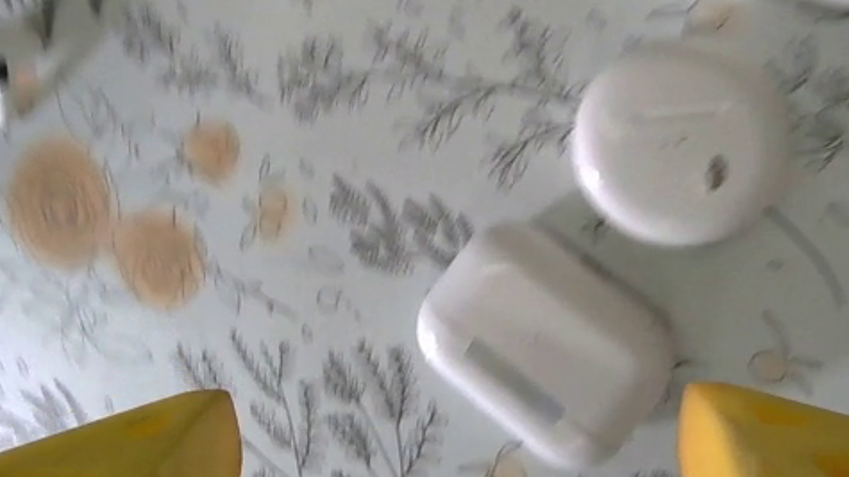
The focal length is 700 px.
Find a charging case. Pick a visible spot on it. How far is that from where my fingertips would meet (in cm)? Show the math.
Where the fingertips would meet: pixel (459, 420), depth ≈ 9.3 cm
Charging case: pixel (558, 351), depth ≈ 16.4 cm
Forward = object depth − fingertip depth = 16.4 − 9.3 = 7.1 cm
Right of the fingertips ≈ 2.4 cm
Down from the fingertips ≈ 1.0 cm
Straight-line distance = √(forward² + right² + down²) = √(7.1² + 2.4² + 1.0²) = 7.6 cm
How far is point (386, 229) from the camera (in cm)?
19.6
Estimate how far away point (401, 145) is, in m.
0.20
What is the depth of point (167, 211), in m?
0.21
